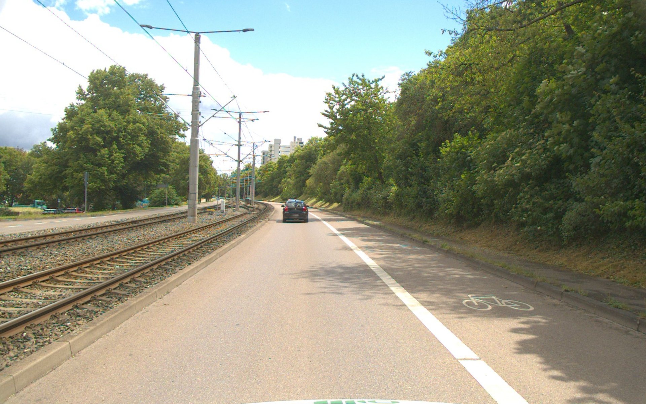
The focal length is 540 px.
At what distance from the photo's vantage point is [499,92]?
1825 centimetres

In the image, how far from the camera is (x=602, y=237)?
12100 mm

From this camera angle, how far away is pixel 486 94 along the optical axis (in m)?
18.5

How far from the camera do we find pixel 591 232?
1182 centimetres

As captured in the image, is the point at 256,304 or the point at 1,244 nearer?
the point at 256,304

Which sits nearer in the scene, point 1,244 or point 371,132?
point 1,244

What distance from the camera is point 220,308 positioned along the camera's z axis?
25.4 feet

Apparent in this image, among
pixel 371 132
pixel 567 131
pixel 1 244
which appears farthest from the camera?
pixel 371 132

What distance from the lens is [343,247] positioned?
1759 cm

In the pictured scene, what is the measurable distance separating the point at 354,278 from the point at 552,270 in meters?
4.11

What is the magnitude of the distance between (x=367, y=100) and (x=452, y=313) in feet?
117

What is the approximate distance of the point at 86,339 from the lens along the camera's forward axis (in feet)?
17.9

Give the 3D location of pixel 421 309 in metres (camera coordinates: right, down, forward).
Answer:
(1.33, 1.51, 7.80)

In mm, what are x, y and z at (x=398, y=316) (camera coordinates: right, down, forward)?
(952, 1509, 7323)

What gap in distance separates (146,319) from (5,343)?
158 centimetres

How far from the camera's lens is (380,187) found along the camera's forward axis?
4336 centimetres

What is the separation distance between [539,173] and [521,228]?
2.66 meters

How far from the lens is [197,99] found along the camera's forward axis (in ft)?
104

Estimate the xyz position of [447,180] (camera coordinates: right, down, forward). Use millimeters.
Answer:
(4959, -703, 22540)

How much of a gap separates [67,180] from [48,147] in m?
5.05

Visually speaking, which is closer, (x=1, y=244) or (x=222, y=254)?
(x=222, y=254)

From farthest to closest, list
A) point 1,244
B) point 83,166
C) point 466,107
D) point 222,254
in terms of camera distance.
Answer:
1. point 83,166
2. point 466,107
3. point 1,244
4. point 222,254

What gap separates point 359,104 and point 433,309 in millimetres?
34991
